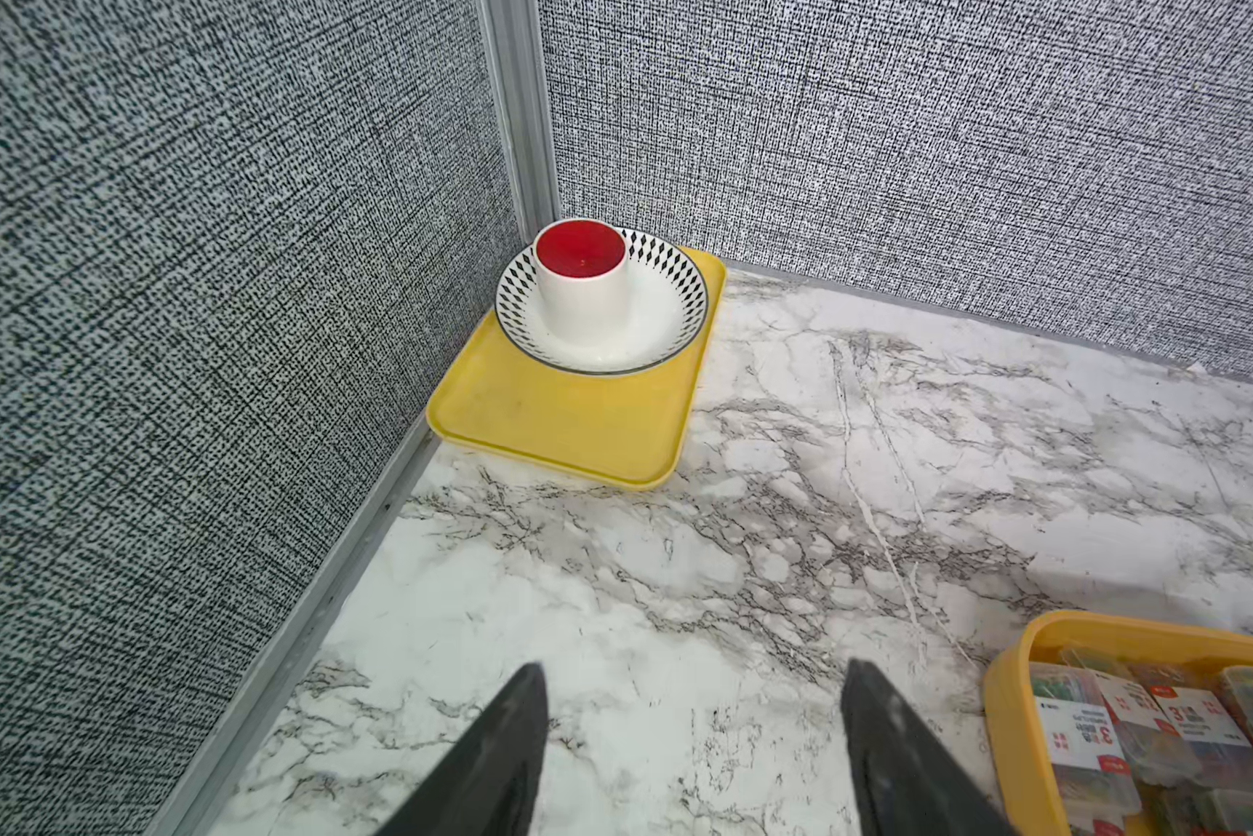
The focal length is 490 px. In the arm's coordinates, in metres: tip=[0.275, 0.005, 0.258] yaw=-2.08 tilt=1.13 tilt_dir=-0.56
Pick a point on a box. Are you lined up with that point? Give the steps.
Box: at (1010, 690)
Spot straight below the gripper: (641, 772)
Error right in the image ≈ 0.224 m
Error up in the image ≈ 0.037 m
Image right, in the arm's axes = (cos(yaw), sin(yaw)) = (cos(-2.08), sin(-2.08)) = (-0.487, -0.873)
Image up, in the arm's axes = (-sin(yaw), cos(yaw)) = (0.873, -0.487)
Move = error right × image right + error up × image up = 0.224 × (-0.487, -0.873) + 0.037 × (0.873, -0.487) = (-0.077, -0.214) m
Target = tip + move = (0.275, 0.005) + (-0.077, -0.214) = (0.198, -0.209) m
Distance to move = √((-0.077)² + (-0.214)²) = 0.227 m
Lined up (within 0.02 m)? 0.227 ≥ 0.02, so no
